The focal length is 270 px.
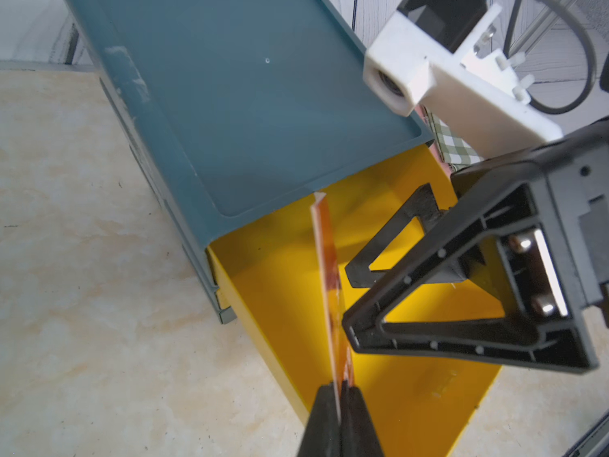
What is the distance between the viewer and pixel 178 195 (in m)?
0.14

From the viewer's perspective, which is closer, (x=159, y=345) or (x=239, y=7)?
(x=239, y=7)

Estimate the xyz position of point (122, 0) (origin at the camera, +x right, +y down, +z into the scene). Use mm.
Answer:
(-109, -129, 182)

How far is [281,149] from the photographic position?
0.17 metres

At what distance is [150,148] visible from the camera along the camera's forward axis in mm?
147

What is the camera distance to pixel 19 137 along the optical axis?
36.6cm

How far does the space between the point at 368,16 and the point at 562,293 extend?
1.871ft

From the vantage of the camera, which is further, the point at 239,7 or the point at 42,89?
the point at 42,89

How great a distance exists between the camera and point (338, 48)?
22.5cm

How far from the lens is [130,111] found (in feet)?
0.51

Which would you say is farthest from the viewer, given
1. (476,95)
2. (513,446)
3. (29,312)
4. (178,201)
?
(513,446)

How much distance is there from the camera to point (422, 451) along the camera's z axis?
0.15m

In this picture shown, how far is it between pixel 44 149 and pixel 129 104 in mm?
307

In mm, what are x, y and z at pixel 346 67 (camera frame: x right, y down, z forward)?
(34, -119, 218)

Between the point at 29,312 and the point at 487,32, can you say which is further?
the point at 29,312

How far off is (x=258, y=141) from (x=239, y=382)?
0.835 feet

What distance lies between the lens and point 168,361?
0.987ft

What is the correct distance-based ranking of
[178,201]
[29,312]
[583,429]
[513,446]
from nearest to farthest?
[178,201]
[29,312]
[513,446]
[583,429]

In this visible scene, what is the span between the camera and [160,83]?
16.5cm

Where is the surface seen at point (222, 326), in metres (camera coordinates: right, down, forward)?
(-0.093, 0.108, 0.325)

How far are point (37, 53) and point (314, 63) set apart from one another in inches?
17.19

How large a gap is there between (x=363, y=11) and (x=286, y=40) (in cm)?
38.1

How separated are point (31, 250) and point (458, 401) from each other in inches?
16.68
